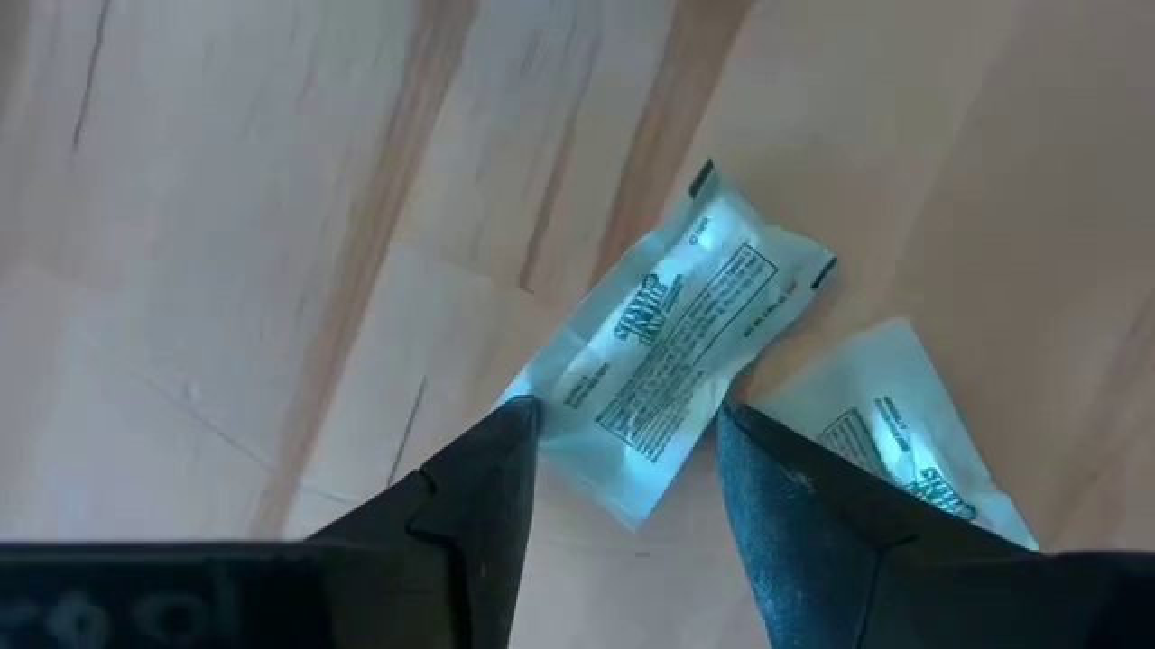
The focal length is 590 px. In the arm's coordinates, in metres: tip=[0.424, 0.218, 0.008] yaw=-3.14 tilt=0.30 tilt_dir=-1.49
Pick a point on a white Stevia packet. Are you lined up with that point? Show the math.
White Stevia packet: pixel (715, 280)
Where the gripper would land: (635, 431)
Gap right in the picture ~ 0.014 m
Gap up in the picture ~ 0.028 m
Picture right, in the arm's axes = (cos(yaw), sin(yaw)) = (cos(-3.14), sin(-3.14)) = (-1.000, -0.002)
Picture up, in the arm's axes = (-sin(yaw), cos(yaw)) = (0.002, -1.000)
Move = gap right * picture right + gap up * picture up = 0.014 * (-1.000, -0.002) + 0.028 * (0.002, -1.000) = (-0.014, -0.028) m
Target = tip + move = (0.424, 0.218) + (-0.014, -0.028) = (0.410, 0.190) m
Distance to move = sqrt((-0.014)**2 + (-0.028)**2) = 0.031 m
Lined up (within 0.02 m)? 0.031 >= 0.02, so no
